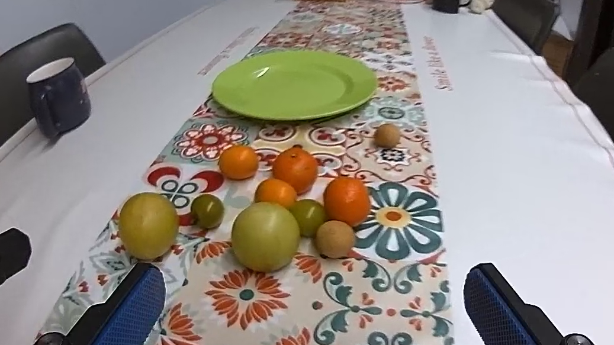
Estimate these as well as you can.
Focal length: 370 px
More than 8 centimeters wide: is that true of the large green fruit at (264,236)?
No

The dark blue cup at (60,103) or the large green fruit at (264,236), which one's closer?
The large green fruit

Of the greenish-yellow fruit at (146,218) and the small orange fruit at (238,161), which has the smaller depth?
The greenish-yellow fruit

